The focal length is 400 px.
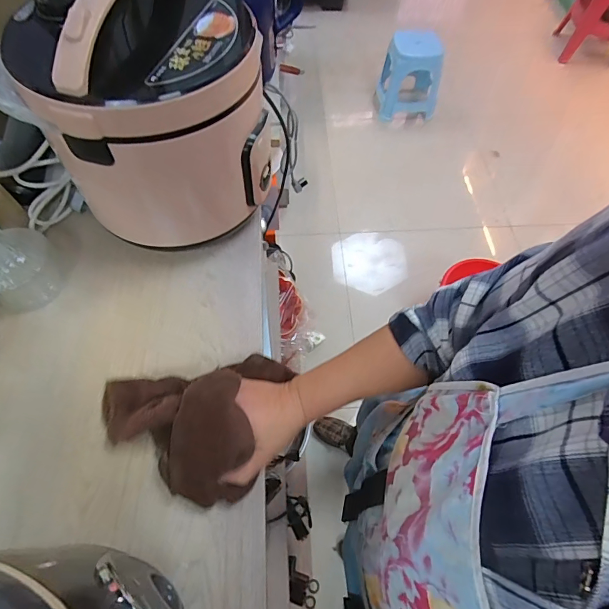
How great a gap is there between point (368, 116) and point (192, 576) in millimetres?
2179

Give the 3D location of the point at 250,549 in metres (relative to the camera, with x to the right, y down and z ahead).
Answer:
(-0.060, 0.272, 0.441)

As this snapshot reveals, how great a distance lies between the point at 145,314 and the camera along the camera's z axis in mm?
560

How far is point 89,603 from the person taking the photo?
13.21 inches

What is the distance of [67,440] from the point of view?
48.6 centimetres

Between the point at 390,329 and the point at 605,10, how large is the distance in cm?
266.3

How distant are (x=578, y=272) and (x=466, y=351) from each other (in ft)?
0.305

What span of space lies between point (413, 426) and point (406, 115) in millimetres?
2189

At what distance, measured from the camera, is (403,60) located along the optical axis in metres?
1.968

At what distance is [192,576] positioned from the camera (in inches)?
16.53

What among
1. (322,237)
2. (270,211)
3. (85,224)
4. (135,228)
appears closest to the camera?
(135,228)

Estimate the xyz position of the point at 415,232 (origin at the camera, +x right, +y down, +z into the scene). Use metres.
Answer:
(0.511, -0.332, 1.830)

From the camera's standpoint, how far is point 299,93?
2.002 meters

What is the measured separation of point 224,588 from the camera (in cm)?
41.8

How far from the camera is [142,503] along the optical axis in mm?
447

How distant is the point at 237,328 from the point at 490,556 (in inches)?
16.00

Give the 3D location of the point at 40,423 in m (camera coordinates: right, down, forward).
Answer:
(-0.329, 0.149, 0.496)

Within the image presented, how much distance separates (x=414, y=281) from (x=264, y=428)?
147.9cm

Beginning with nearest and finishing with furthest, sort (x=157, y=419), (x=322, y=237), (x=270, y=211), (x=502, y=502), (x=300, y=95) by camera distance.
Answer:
(x=502, y=502) < (x=157, y=419) < (x=270, y=211) < (x=322, y=237) < (x=300, y=95)

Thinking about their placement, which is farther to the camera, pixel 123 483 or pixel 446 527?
pixel 123 483

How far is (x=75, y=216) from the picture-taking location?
0.640 metres

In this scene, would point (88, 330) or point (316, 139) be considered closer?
point (88, 330)
